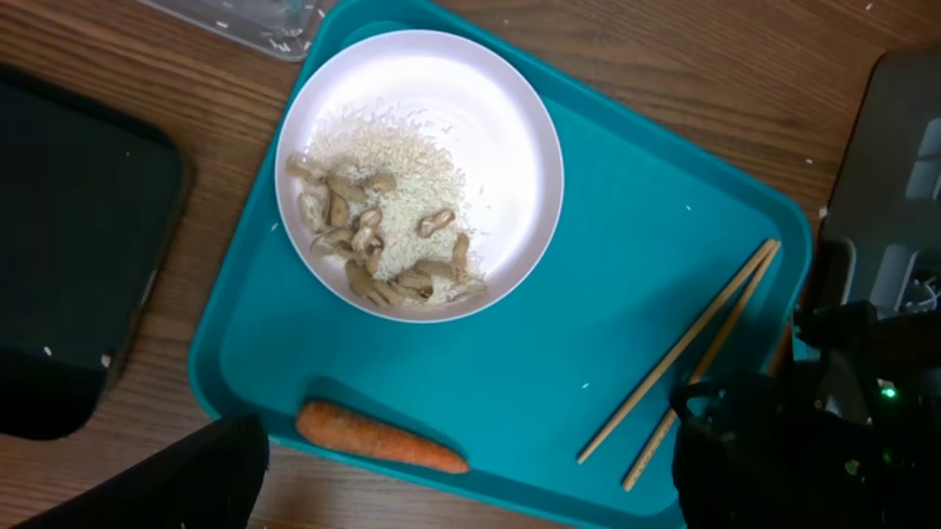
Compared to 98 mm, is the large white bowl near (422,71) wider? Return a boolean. True
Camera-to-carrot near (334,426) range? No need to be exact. Around 305 mm
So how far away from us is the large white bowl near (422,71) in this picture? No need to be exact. Around 310 mm
